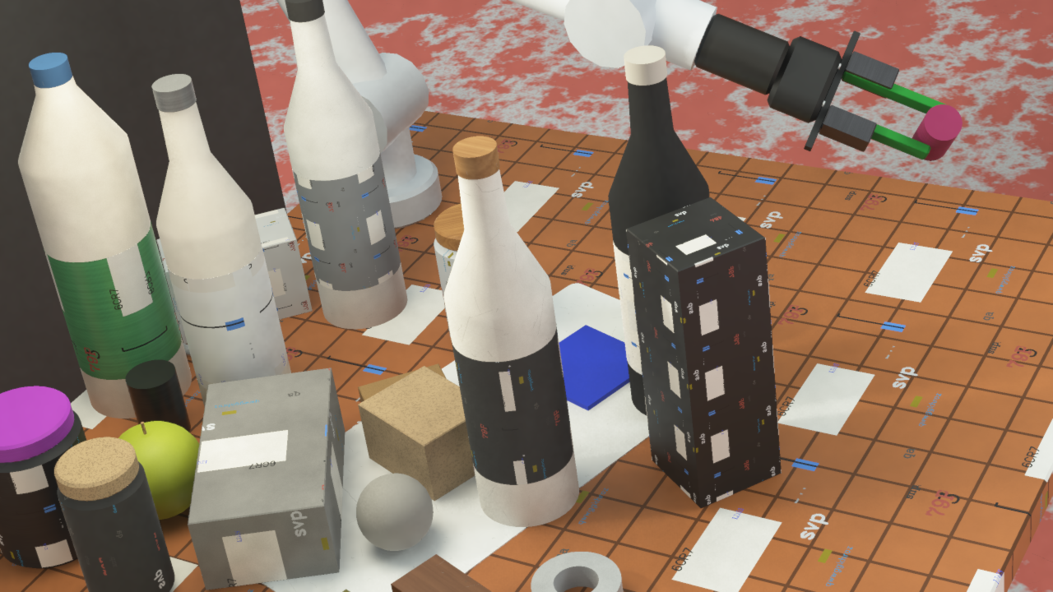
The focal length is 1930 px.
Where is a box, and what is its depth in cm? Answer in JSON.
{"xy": [706, 349], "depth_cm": 135.7}
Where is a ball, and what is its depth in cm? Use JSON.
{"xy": [394, 511], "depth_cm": 139.1}
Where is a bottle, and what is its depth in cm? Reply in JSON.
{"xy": [340, 182], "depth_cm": 161.1}
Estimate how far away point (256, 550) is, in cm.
139.7
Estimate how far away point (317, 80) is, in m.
1.581
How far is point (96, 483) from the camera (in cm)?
133.8
